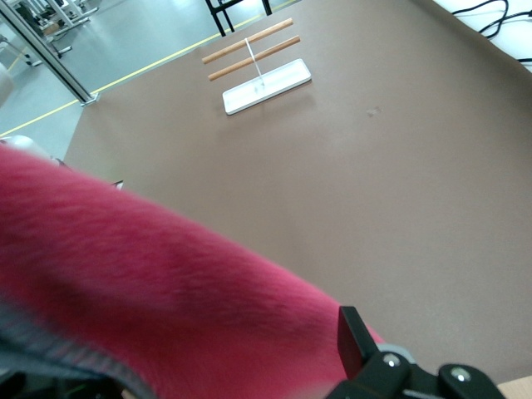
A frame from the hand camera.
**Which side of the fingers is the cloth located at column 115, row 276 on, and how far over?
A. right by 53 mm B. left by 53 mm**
B.

